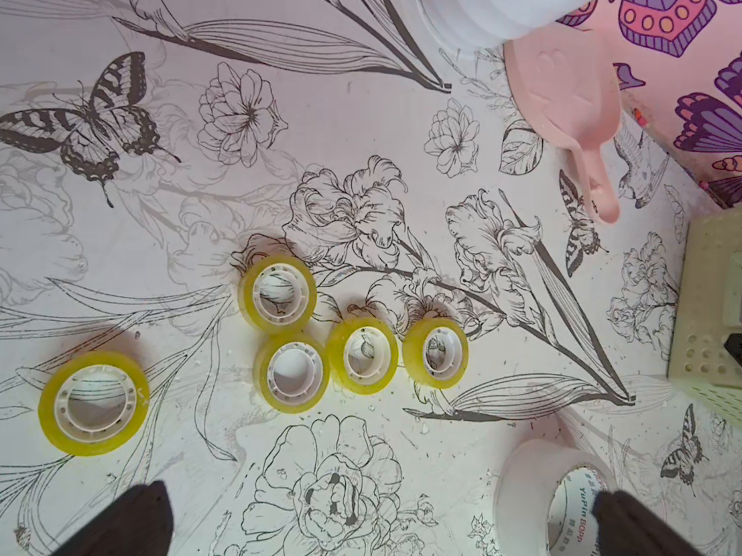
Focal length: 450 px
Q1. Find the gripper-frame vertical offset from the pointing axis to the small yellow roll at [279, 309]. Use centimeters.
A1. 7 cm down

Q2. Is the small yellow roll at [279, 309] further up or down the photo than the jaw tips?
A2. up

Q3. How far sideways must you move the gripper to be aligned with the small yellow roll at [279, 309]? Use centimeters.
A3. 7 cm left

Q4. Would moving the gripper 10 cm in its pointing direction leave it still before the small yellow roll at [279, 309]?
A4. yes

